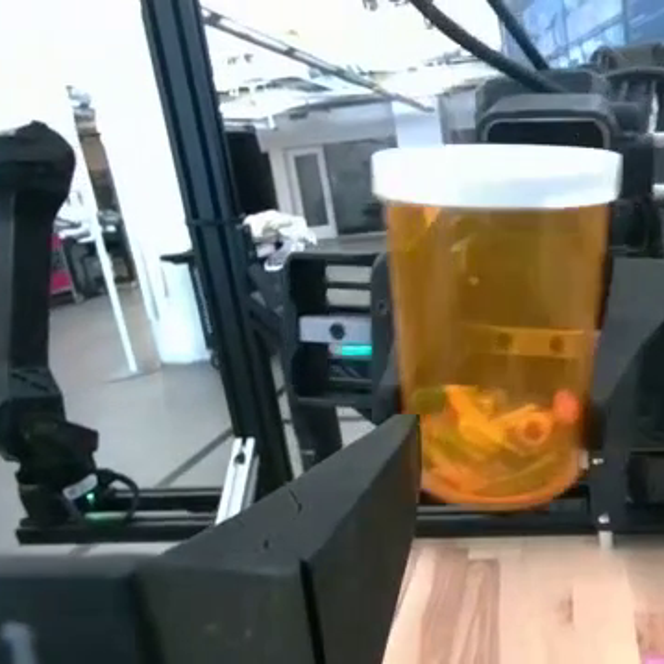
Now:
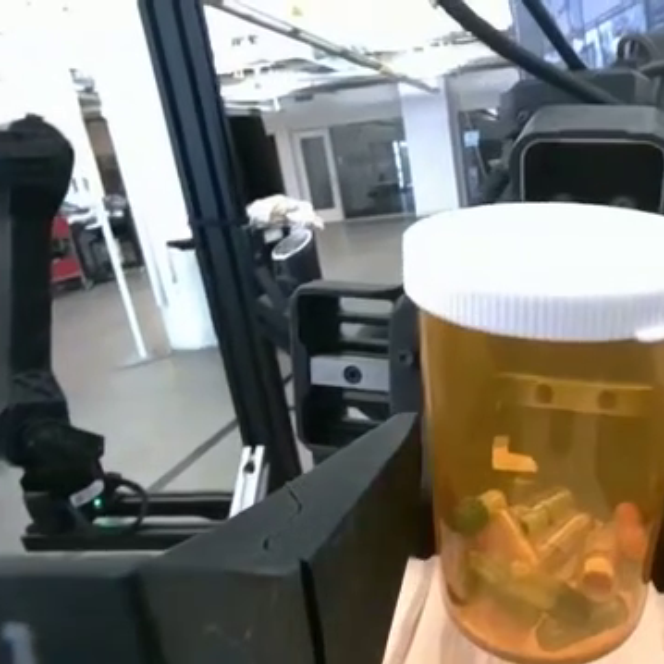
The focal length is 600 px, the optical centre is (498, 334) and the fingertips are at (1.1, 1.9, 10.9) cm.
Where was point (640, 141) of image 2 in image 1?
[584, 119]
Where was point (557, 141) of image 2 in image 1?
[514, 121]
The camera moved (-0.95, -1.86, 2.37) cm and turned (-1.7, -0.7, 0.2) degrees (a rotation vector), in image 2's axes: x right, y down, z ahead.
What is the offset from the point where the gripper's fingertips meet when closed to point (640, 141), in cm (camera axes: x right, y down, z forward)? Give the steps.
Same point in image 1: (584, 119)
Lens distortion: small
Corrected for the turn = (584, 119) rotated by (1.7, 0.7, -0.2) degrees = (592, 98)
Disparity in x = 592 - 640 = -48 px
Pixels from centre = 592 - 498 = 94 px
Depth = (focal length * move right - pixels from centre * move ahead) / disparity = (600 * (-0.95) - 94 * 2.37) / (-48) = (-570 - 222.78) / (-48) = -792.78 / (-48) = 16.5 cm
Right of the camera = (x - centre x) * depth / focal length = (640 - 498) * 16.5 / 600 = 3.9 cm
Down from the camera = (y - centre y) * depth / focal length = (141 - 334) * 16.5 / 600 = -5.3 cm
From the fingertips = (right, down, depth) - fingertips = (3.9, -5.3, 16.5) - (1.1, 1.9, 10.9) = (2.8, -7.2, 5.6) cm
Between the fingers? no
